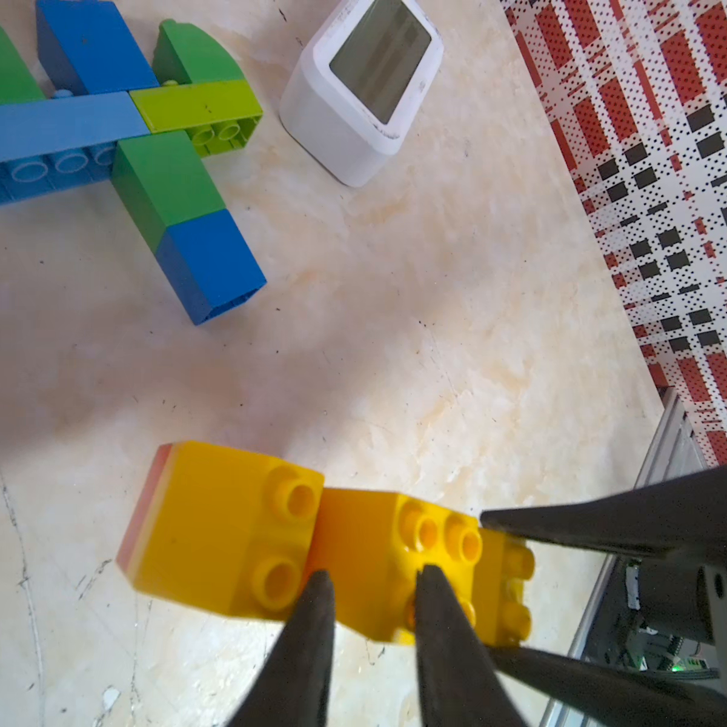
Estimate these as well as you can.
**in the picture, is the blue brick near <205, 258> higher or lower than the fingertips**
The blue brick near <205, 258> is higher in the picture.

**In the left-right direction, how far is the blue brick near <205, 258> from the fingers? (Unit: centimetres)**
The off-center distance of the blue brick near <205, 258> from the gripper centerline is 7.7 centimetres to the left.

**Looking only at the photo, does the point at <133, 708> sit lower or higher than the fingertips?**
In the photo, the point at <133, 708> appears lower than the fingertips.

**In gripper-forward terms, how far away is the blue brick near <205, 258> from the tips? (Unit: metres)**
Measured along the approach axis, the fingertips are short of the blue brick near <205, 258> by 0.127 metres.

